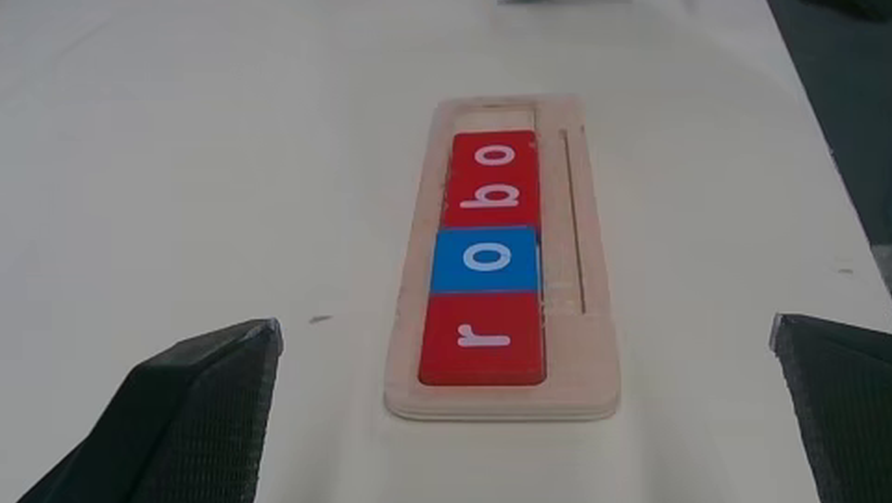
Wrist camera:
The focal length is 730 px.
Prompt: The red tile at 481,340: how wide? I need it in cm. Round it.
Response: Somewhere near 3 cm.

